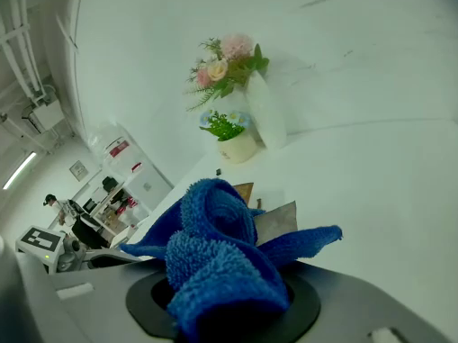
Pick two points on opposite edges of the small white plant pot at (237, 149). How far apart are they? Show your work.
Actual size ≈ 10.7 cm
Edge pixels: (221, 154), (255, 141)
Size in the image = √((255 − 221)² + (154 − 141)²) = 36 px
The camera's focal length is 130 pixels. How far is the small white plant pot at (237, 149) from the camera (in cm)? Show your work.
Distance from the camera = focal length × actual size / size in the image = 130 × 10.7 / 36 = 38.6 cm
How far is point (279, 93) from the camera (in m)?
0.310
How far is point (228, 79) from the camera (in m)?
0.248
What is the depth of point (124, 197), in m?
3.393
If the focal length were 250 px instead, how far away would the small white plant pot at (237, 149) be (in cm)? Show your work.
Distance from the camera = focal length × actual size / size in the image = 250 × 10.7 / 36 = 74.3 cm
